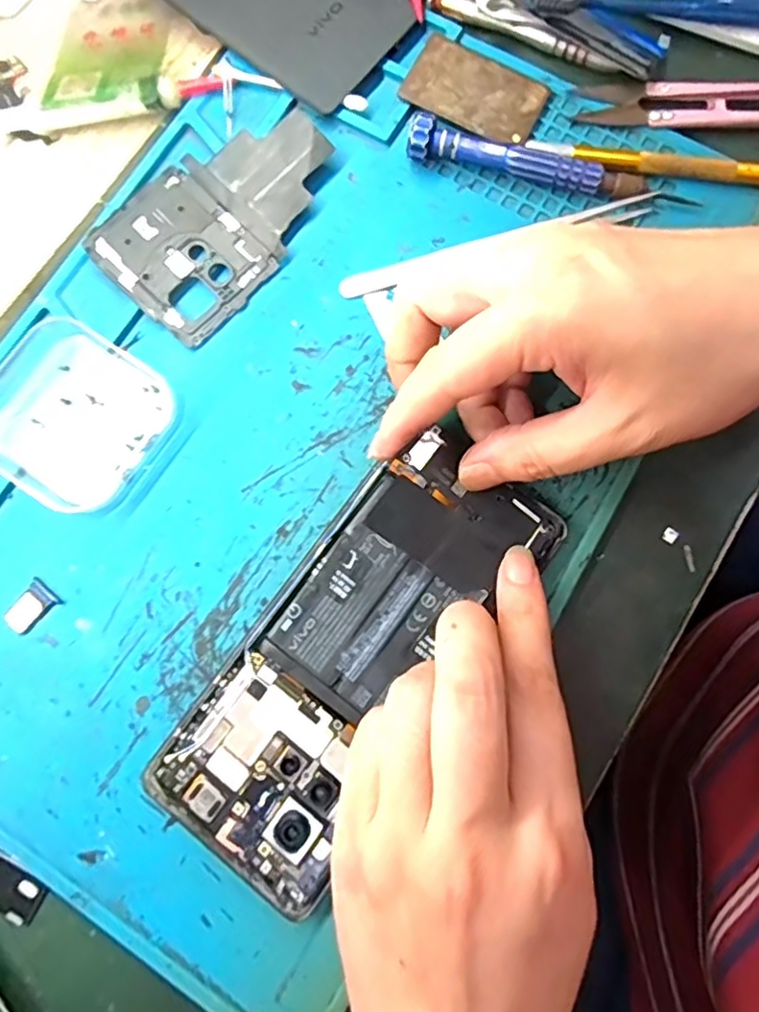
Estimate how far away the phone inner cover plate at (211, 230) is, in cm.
26.1
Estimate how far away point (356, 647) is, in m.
0.21
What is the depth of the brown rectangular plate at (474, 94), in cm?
27.4
